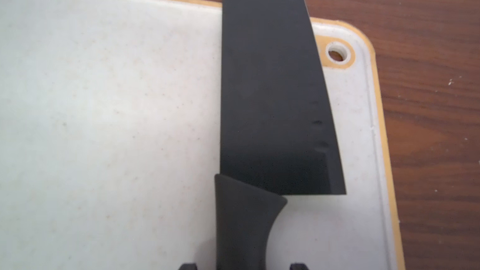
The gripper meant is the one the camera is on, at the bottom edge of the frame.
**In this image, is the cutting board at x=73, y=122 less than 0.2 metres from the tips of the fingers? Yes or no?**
Yes.

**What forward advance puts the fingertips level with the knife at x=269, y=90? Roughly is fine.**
About 3 inches.

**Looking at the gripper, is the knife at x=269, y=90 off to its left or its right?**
Right.

